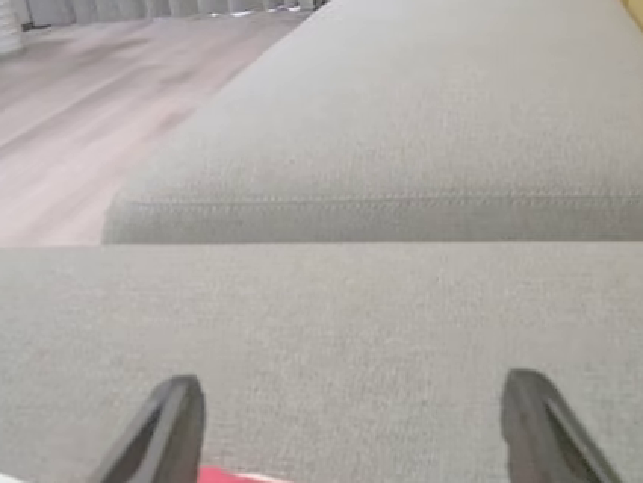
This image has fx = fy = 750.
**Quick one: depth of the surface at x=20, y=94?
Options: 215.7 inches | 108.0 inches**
108.0 inches

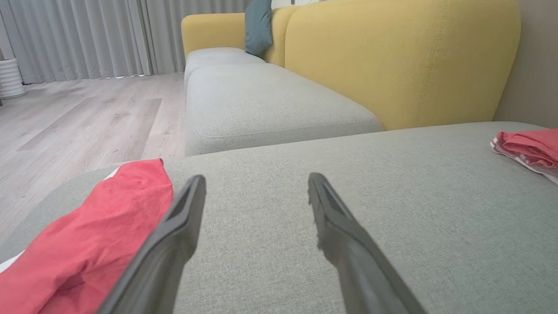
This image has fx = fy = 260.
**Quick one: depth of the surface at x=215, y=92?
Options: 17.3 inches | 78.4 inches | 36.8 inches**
36.8 inches

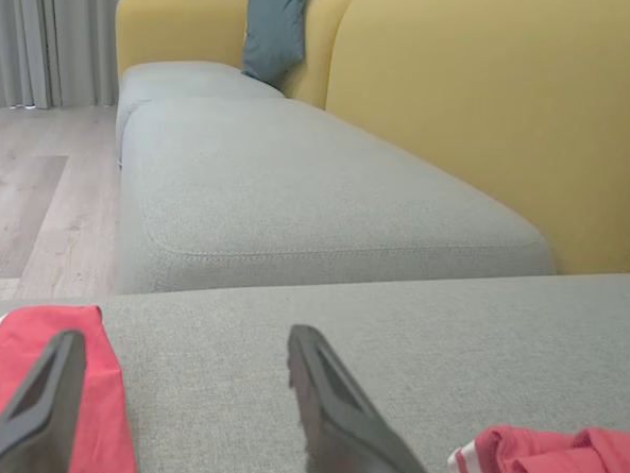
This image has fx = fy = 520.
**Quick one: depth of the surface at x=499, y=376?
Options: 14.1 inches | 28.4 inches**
14.1 inches

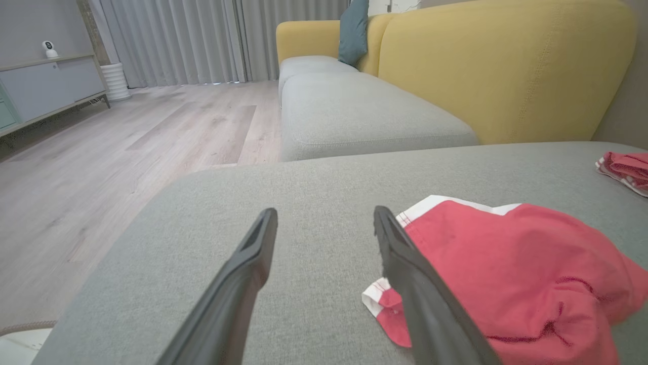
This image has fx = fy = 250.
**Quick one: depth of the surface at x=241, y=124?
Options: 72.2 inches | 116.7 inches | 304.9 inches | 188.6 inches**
72.2 inches

